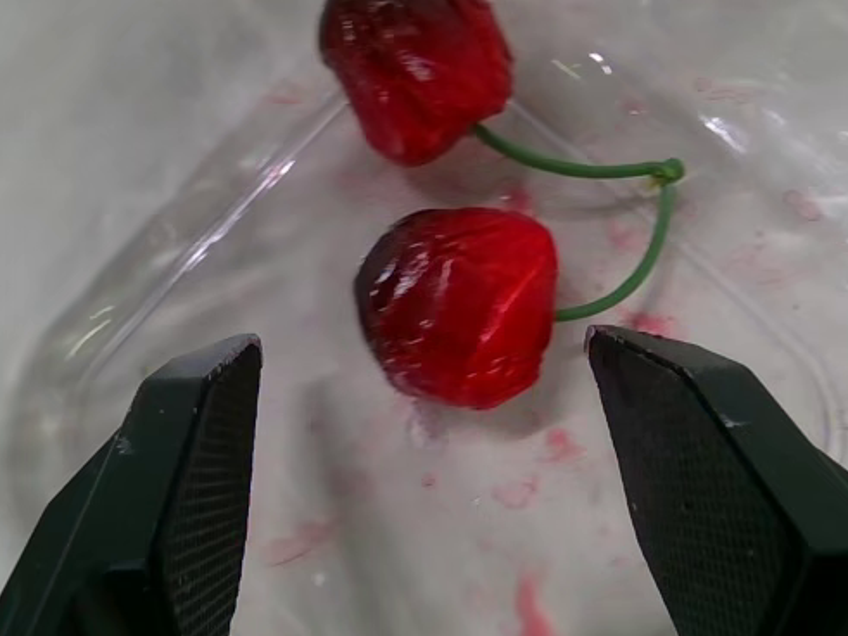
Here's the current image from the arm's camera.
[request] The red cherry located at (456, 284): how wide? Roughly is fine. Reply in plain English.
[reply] It measures about 1 inch.
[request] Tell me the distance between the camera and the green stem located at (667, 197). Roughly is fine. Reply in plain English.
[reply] The camera is 4 inches from the green stem located at (667, 197).
